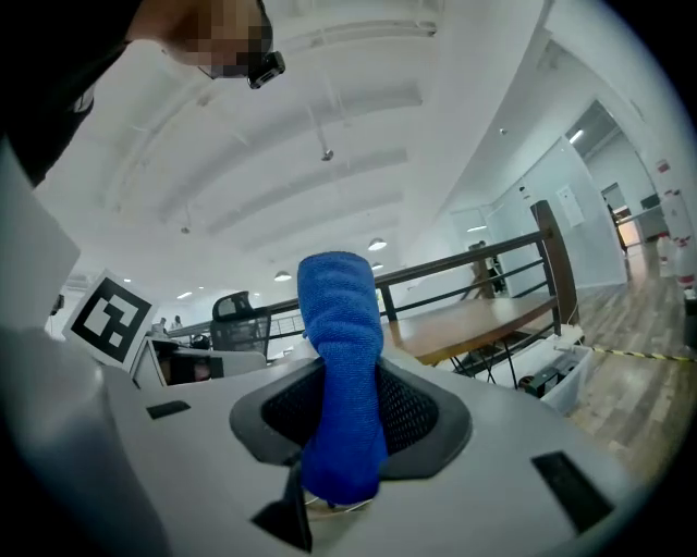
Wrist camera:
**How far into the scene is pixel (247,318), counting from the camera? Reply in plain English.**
Maybe 0.96 meters.

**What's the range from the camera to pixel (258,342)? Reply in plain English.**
0.90 meters from the camera.

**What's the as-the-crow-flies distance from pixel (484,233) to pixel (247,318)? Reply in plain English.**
Roughly 4.74 meters in a straight line.

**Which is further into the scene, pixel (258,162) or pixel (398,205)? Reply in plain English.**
It's pixel (398,205).

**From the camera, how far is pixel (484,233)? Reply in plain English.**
Approximately 3.27 meters.

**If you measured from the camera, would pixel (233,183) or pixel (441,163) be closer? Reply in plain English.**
Pixel (441,163) is in front.

